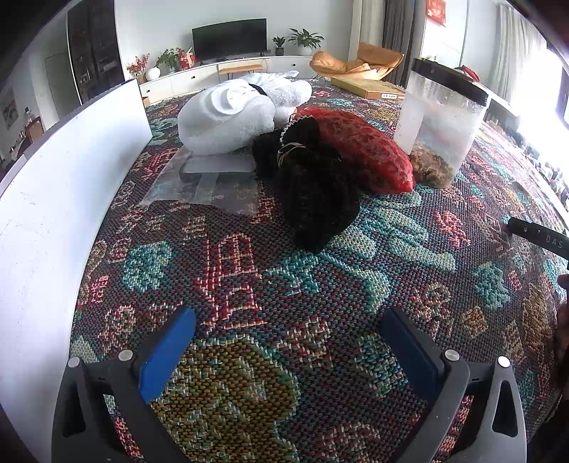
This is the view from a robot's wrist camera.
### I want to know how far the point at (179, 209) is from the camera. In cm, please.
about 15.5 cm

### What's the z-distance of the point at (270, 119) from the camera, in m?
about 0.155 m

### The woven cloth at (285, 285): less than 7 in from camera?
yes

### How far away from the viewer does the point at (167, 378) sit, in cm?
about 6.8 cm

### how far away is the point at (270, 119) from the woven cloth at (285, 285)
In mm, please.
about 129 mm

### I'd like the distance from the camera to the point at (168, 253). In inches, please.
about 5.2 in

